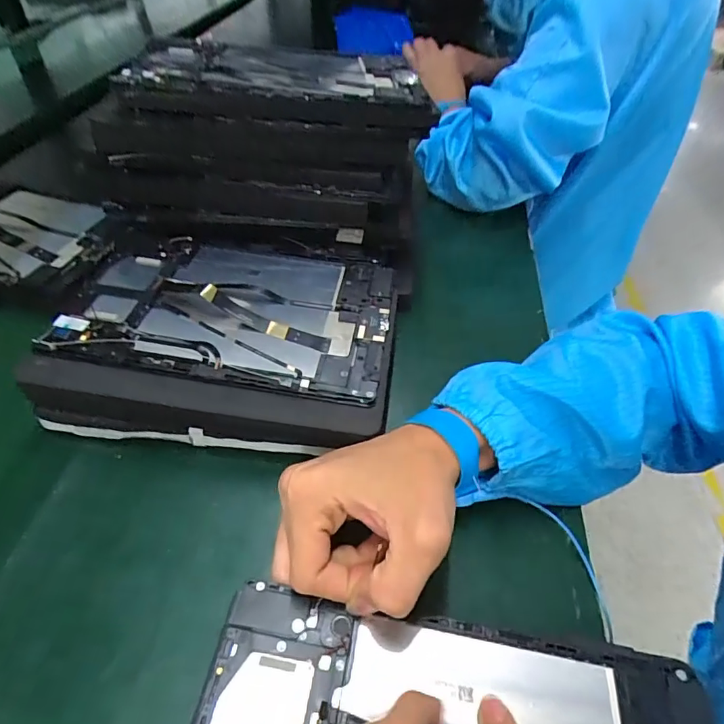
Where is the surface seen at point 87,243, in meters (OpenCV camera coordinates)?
(-0.273, -0.118, 0.473)

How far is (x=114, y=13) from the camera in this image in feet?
4.669

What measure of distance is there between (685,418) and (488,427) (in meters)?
0.159

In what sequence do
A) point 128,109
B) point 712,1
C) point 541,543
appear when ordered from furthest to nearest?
point 712,1
point 128,109
point 541,543

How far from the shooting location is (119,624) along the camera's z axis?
26.6 centimetres

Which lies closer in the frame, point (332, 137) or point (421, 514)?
point (421, 514)

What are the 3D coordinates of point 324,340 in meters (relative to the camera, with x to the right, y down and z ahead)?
(-0.028, -0.016, 0.355)

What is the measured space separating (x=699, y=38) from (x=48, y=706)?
83.4 cm

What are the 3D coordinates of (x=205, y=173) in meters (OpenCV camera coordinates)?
(-0.128, -0.154, 0.390)

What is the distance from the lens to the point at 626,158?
0.625 metres

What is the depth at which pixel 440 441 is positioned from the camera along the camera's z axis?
11.38 inches

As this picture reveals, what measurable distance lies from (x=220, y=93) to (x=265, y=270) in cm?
13.5

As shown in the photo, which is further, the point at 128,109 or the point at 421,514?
the point at 128,109

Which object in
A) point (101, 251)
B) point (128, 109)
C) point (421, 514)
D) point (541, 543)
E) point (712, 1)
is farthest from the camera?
point (712, 1)

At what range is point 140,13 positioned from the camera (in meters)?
1.490

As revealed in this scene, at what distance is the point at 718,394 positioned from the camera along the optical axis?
1.018 feet

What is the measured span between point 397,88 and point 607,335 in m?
0.265

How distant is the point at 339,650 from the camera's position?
0.242 metres

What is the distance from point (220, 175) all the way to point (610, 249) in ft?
2.086

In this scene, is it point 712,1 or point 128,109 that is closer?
point 128,109

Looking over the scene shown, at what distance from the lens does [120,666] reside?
0.830 ft

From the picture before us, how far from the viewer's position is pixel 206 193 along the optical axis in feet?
1.318

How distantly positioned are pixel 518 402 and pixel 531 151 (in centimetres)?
32.9
